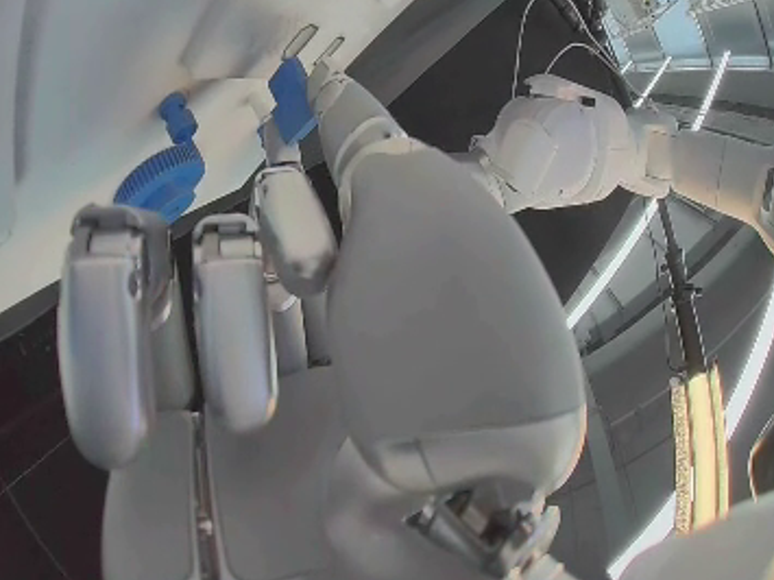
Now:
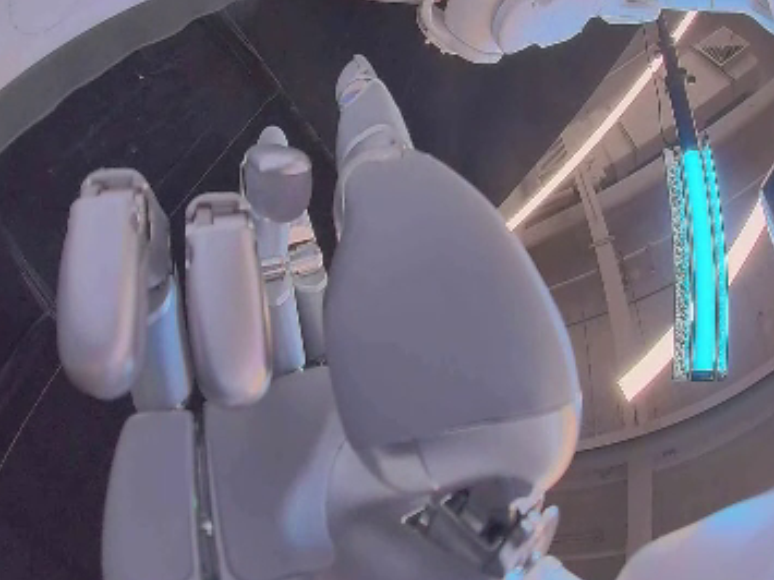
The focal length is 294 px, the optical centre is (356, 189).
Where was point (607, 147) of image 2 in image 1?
[592, 311]
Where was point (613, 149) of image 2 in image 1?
[599, 310]
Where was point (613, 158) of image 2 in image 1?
[598, 319]
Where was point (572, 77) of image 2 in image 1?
[564, 266]
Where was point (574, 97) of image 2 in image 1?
[566, 285]
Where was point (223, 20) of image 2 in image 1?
hidden
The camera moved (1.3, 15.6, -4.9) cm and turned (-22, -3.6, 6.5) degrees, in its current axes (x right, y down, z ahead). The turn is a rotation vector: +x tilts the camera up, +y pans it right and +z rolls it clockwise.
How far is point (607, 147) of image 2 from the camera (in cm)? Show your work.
Same point in image 1: (592, 311)
Lens distortion: too large to triangulate
Depth ≈ 240.1 cm
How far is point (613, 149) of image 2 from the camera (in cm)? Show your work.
Same point in image 1: (599, 310)
Lens distortion: too large to triangulate
Depth ≈ 239.4 cm
